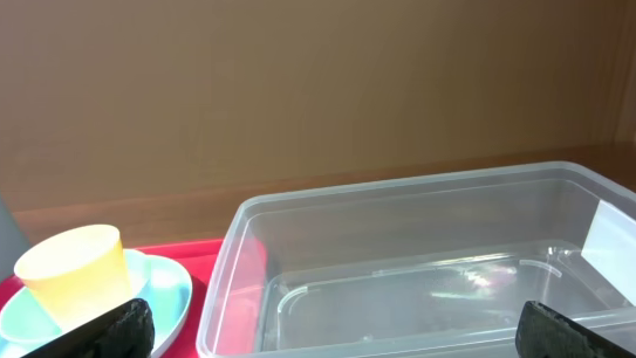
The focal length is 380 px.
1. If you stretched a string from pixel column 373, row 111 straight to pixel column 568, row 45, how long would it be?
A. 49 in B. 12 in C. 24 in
B
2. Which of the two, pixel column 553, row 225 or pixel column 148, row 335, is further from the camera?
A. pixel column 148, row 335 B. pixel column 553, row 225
B
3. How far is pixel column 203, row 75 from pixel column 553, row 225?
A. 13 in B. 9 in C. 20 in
C
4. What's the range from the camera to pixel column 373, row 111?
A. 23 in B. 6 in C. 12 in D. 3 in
A
